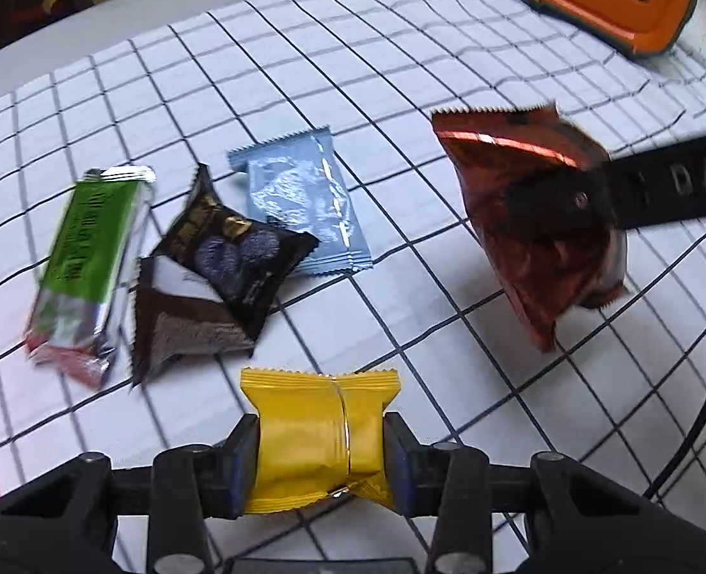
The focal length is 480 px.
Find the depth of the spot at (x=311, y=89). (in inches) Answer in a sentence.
The camera sees the spot at (x=311, y=89) at a depth of 12.6 in.
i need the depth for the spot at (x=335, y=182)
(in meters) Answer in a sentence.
From where the picture was taken, the spot at (x=335, y=182) is about 0.250 m away.
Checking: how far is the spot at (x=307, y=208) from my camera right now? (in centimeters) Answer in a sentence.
The camera sees the spot at (x=307, y=208) at a depth of 24.1 cm.
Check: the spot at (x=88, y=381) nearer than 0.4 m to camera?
yes
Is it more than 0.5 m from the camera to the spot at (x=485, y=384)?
no
